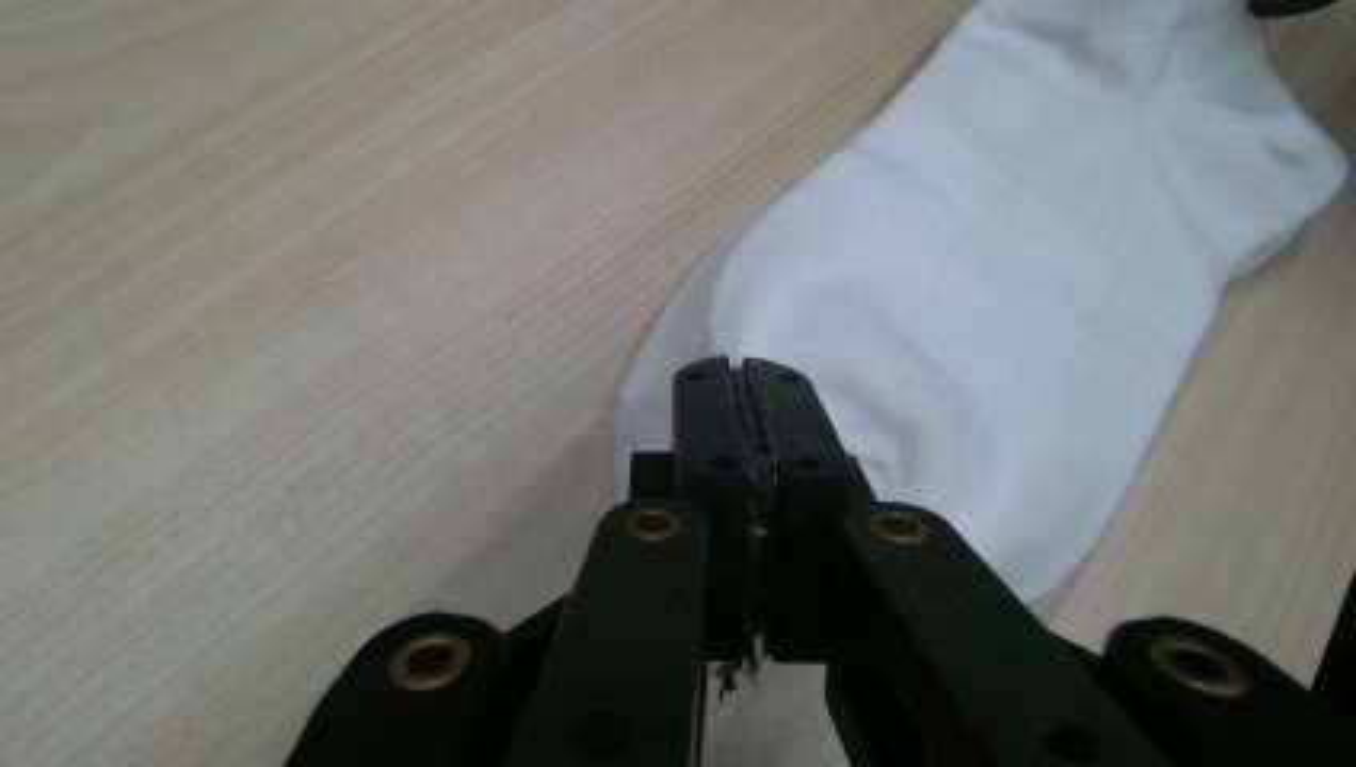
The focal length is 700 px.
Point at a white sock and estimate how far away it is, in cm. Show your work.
Position in the image: (980, 276)
Edges: (825, 162), (1170, 399)
Apparent size = sqrt((1170 - 825)^2 + (399 - 162)^2) = 419 px
True size: about 9.0 cm
Depth = focal length * true size / apparent size = 700 * 9.0 / 419 = 15.0 cm
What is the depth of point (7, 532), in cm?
10.3
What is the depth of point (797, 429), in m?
0.082
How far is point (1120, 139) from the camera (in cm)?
16.9
